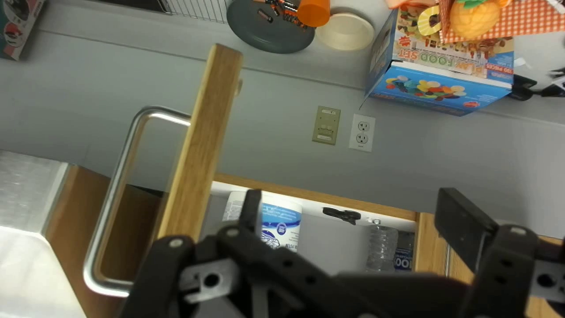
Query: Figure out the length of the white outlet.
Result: Approximately 0.112 meters
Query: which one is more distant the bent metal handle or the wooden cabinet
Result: The wooden cabinet
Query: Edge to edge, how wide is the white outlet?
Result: Approximately 0.073 meters
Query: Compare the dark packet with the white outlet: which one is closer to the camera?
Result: The dark packet
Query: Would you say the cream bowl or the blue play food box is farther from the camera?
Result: The cream bowl
